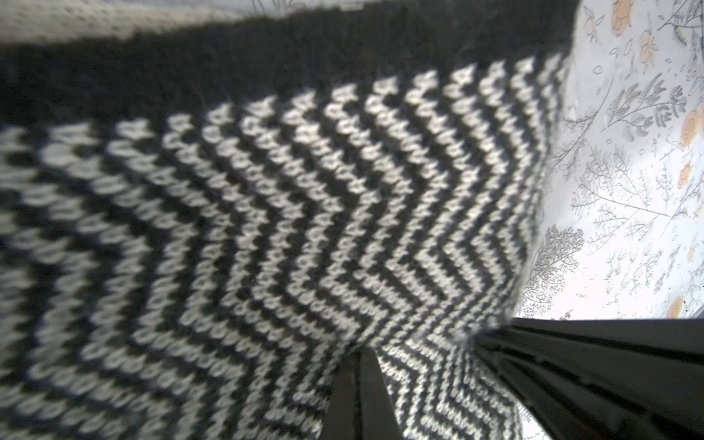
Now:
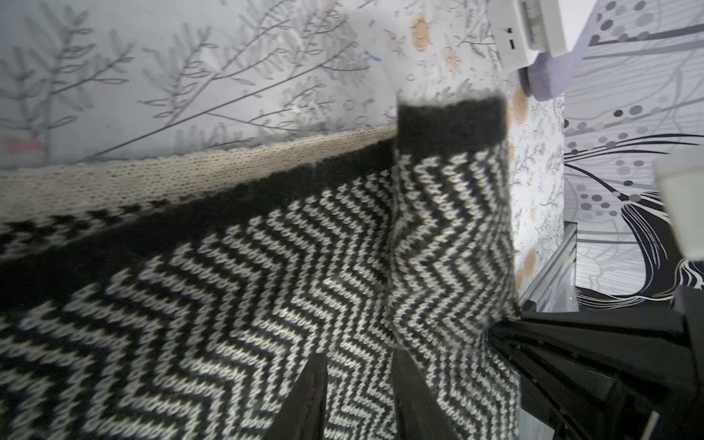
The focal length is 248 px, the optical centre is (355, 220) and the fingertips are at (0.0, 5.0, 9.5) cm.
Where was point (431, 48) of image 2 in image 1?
[628, 31]
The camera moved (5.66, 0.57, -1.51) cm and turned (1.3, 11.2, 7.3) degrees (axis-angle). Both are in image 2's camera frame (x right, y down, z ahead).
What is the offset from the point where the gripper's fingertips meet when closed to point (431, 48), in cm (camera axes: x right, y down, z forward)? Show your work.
Match in image 1: (628, 31)
Lens distortion: small
Without the rotation = (628, 31) rotated by (-1.3, -11.2, -7.3) degrees = (516, 43)
Parallax in x = 516 - 431 = 85 px
Pixels from centre = 516 - 355 = 161 px
Depth = (focal length * move right - pixels from centre * move ahead) / parallax = (248 * 5.66 - 161 * (-1.51)) / 85 = (1403.68 - (-243.11)) / 85 = 1646.79 / 85 = 19.4 cm
Right of the camera ≈ 5.9 cm
Down from the camera ≈ -12.7 cm
Offset = (right, down, depth) - fingertips = (5.9, -12.7, 19.4) - (0.0, 5.0, 9.5) = (5.9, -17.7, 9.9) cm
Is that point where the fingertips would close? no
